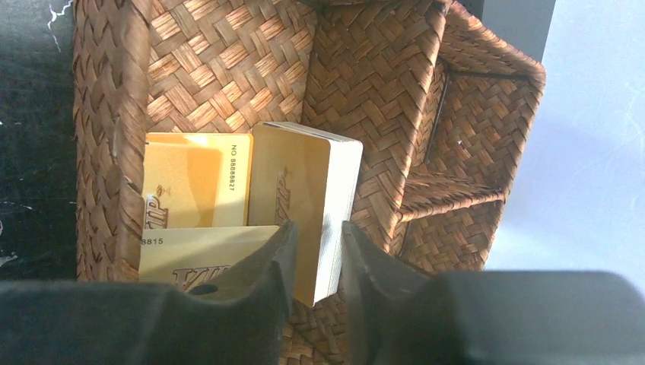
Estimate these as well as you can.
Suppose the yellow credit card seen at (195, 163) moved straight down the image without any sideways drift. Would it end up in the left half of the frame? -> Yes
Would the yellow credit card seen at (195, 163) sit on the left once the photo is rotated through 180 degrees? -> No
